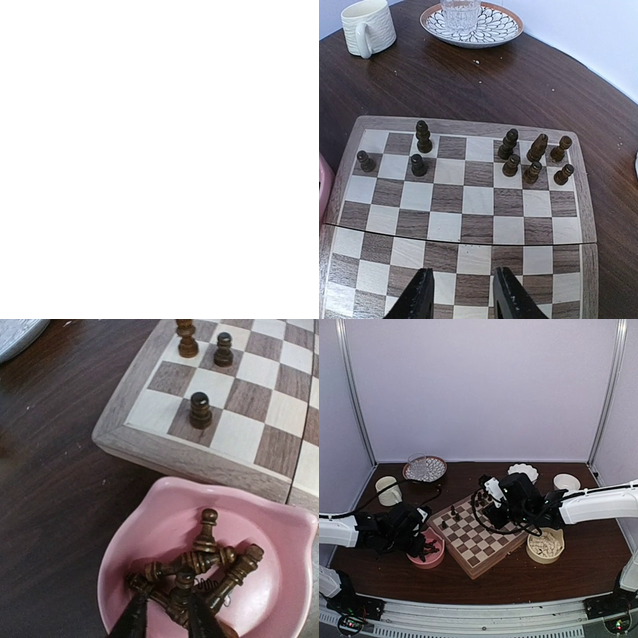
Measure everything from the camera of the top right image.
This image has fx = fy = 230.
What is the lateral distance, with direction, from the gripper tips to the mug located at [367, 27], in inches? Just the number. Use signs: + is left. 6.5
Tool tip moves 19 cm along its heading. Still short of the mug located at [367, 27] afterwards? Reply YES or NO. YES.
